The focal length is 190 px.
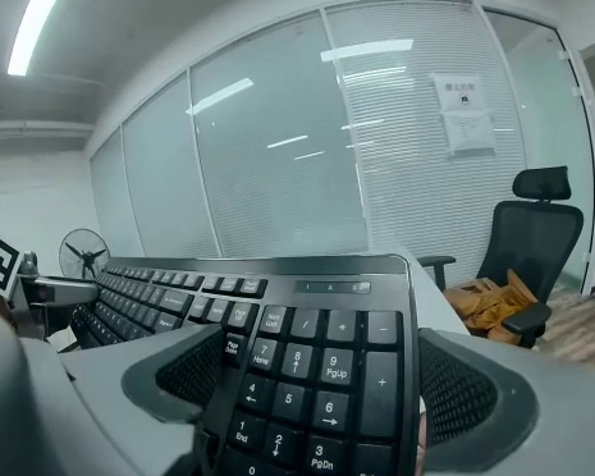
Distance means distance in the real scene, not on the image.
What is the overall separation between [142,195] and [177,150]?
0.641m

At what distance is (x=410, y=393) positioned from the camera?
56 mm

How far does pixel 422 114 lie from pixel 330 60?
0.614m

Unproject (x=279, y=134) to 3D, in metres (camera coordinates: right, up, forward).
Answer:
(-0.114, 0.618, 1.083)

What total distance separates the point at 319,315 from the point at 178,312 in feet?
0.292

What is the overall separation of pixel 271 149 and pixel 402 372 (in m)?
1.229

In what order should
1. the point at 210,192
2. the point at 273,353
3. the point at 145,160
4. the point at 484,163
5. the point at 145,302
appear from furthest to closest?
1. the point at 145,160
2. the point at 210,192
3. the point at 484,163
4. the point at 145,302
5. the point at 273,353

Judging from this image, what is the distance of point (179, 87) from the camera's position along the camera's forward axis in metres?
1.203

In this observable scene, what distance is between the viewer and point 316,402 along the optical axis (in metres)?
0.063

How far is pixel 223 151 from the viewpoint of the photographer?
4.008ft

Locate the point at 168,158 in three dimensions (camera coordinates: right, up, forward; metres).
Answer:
(-1.065, 0.647, 1.376)

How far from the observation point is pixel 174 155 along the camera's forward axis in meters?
1.351

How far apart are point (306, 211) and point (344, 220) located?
0.769ft

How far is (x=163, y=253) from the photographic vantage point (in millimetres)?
1661

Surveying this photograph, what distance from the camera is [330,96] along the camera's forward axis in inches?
36.98

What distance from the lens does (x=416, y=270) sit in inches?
27.01

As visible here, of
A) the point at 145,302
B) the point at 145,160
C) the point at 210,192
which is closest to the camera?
the point at 145,302

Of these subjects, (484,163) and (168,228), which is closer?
(484,163)

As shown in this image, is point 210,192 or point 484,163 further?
point 210,192

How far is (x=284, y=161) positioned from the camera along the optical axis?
1114 mm

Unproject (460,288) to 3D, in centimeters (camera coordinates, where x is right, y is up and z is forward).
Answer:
(85.7, -27.3, 81.2)

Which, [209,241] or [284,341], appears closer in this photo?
[284,341]

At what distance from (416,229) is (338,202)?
1.555ft
